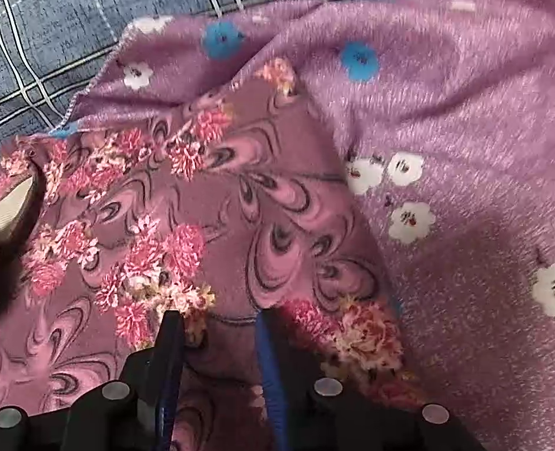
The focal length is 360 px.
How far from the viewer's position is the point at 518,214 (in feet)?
0.353

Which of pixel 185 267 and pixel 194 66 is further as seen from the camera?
pixel 194 66

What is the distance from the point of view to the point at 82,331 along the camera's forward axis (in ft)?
0.425

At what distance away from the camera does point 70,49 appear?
0.192 m

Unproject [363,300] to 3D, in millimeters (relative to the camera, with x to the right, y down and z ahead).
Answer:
(28, 24, 111)

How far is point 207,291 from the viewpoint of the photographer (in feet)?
0.405

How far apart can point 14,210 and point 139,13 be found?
152 millimetres

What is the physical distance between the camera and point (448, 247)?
115 millimetres

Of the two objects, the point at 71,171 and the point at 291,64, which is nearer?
the point at 291,64

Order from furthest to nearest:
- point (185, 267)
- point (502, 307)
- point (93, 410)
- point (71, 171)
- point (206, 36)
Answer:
point (71, 171) > point (206, 36) > point (185, 267) > point (502, 307) > point (93, 410)

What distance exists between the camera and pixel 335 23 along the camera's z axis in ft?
0.479

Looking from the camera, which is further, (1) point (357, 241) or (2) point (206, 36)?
(2) point (206, 36)

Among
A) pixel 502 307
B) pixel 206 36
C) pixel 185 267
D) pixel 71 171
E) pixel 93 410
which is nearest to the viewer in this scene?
pixel 93 410

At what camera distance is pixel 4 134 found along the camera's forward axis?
0.211 metres

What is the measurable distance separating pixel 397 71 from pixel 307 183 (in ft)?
0.230

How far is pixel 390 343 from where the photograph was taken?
105 millimetres

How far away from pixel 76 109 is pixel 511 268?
25.9 cm

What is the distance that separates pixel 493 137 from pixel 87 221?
19.0 cm

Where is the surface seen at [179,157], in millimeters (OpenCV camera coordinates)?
(-45, -32, 161)

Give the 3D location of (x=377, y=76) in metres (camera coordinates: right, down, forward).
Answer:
(0.048, -0.067, 0.151)

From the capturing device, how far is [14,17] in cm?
17.1

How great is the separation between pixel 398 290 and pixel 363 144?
64mm

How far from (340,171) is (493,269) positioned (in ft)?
0.222
